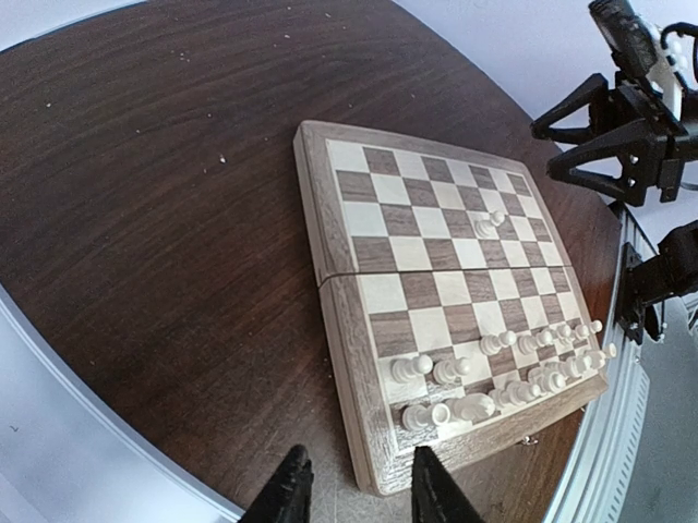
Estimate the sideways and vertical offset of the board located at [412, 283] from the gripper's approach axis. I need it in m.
Move the gripper 0.036m to the right and 0.028m down.

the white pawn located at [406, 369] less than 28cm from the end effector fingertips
yes

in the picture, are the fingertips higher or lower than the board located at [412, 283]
In the picture, the fingertips appear lower than the board located at [412, 283].

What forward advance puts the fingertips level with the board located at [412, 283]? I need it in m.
I'd say 0.171m.

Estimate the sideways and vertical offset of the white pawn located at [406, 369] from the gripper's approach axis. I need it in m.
Go 0.026m to the right and 0.055m down.

